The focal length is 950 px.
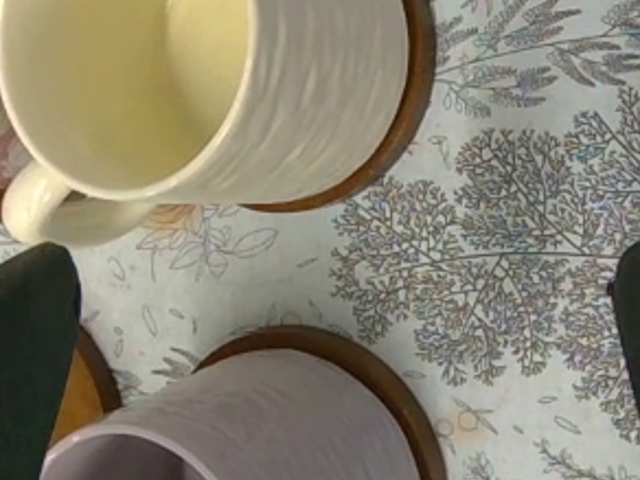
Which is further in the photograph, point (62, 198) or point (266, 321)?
point (266, 321)

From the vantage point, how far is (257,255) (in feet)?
1.150

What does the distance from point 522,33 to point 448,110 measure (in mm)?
35

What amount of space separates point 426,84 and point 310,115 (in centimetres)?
6.4

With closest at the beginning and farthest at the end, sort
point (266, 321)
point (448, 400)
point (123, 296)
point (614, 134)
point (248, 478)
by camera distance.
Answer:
point (248, 478) → point (614, 134) → point (448, 400) → point (266, 321) → point (123, 296)

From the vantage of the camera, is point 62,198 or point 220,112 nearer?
point 62,198

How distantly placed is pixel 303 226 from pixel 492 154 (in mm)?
75

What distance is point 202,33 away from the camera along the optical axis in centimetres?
32.3

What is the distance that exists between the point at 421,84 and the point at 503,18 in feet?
0.110

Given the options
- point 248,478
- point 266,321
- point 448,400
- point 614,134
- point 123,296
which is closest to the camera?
point 248,478

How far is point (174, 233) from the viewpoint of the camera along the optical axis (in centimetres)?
36.7

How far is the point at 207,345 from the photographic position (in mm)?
365

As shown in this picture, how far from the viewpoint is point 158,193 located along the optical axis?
247 mm

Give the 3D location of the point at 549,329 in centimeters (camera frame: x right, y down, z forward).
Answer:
(7.3, 2.8, 30.3)

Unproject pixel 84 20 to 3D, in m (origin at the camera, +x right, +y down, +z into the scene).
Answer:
(-0.073, -0.068, 0.291)

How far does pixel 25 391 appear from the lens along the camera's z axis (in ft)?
0.423

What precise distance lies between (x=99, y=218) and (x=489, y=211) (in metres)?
0.127

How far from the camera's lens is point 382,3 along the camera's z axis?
285mm

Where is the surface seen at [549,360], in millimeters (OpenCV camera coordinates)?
(73, 38, 304)

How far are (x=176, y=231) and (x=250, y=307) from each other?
0.140 ft

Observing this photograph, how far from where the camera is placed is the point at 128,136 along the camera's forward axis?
298 mm

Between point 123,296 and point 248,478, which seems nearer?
point 248,478

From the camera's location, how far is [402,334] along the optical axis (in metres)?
0.327
